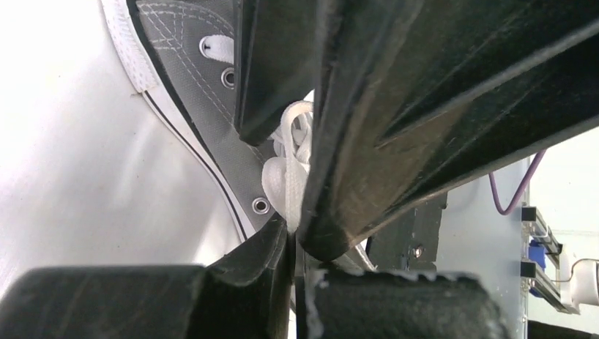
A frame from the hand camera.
farther from camera (the spot at pixel (201, 124) vs the spot at pixel (440, 184)) - The spot at pixel (201, 124).
the spot at pixel (42, 128) camera distance - 13.5 centimetres.
the spot at pixel (583, 148) camera distance - 191.8 centimetres.
measured distance the spot at pixel (440, 184) to the spot at pixel (482, 139) - 1.4 centimetres.
depth of the spot at pixel (207, 212) - 18.2 centimetres.
distance from camera to the spot at pixel (276, 223) - 11.6 centimetres.
